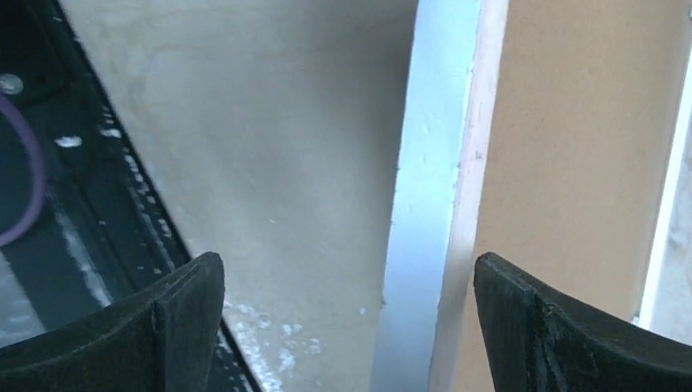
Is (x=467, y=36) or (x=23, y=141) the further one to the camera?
(x=23, y=141)

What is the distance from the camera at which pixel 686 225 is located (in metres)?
0.391

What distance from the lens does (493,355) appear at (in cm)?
12.6

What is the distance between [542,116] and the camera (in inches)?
7.20

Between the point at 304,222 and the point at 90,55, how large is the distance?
18.7 centimetres

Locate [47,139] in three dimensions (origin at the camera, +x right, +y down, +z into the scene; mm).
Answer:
(-205, -39, 338)

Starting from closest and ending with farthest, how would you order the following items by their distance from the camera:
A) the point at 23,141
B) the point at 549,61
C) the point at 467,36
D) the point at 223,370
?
the point at 467,36 < the point at 549,61 < the point at 23,141 < the point at 223,370

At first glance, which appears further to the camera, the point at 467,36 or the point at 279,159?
the point at 279,159

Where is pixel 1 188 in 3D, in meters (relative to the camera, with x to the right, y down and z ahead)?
(-0.236, -0.005, 0.336)

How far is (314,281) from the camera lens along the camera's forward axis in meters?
0.369

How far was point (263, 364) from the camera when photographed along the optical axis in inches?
14.73

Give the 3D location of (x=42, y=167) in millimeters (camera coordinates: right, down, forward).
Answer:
(-208, -20, 337)

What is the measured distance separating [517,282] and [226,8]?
0.301m

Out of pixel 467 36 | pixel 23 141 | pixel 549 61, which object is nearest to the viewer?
pixel 467 36

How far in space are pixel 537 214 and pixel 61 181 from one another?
313mm

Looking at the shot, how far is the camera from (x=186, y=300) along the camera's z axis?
0.111m

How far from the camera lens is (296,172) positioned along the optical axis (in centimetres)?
35.7

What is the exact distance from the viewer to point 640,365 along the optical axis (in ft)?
0.204

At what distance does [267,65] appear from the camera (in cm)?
34.8

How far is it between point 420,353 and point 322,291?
250 millimetres

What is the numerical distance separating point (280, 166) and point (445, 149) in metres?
0.247

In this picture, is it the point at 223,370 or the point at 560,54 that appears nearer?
the point at 560,54

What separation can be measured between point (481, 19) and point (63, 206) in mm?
327
